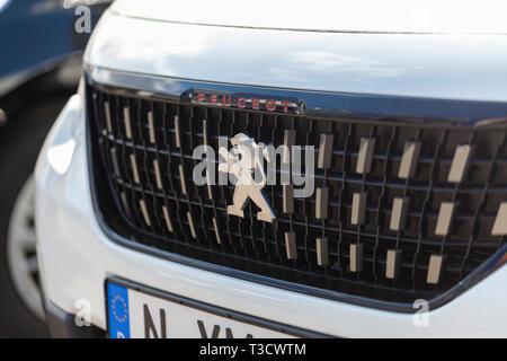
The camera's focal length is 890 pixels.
[INFO] Distance (the chrome lion badge @ (246, 175), the blue eu plate badge @ (118, 311)): 1.0 ft
[INFO] far object the license plate @ (178, 317) vs the spot at pixel (457, 165): The license plate @ (178, 317)
[INFO] viewer distance to the chrome lion badge @ (246, 175): 3.9 ft
[INFO] Euclidean the license plate @ (178, 317)–the spot at pixel (232, 246): 0.4 ft
[INFO] the blue eu plate badge @ (118, 311) distance from lens: 4.4 ft
[INFO] spatial distance the spot at pixel (457, 165) to the spot at pixel (263, 9): 1.1 ft
[INFO] depth of the spot at pixel (263, 9): 4.0 ft
